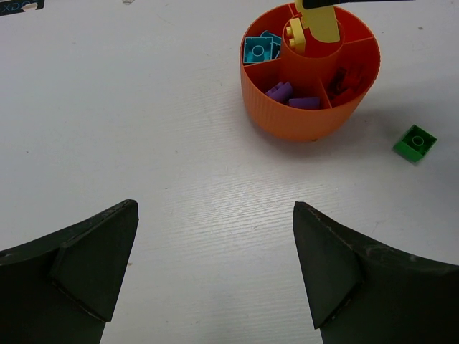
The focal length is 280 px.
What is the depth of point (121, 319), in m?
0.317
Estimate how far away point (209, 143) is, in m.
0.381
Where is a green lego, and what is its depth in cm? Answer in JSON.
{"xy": [417, 142], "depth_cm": 34.8}
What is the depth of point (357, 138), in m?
0.368
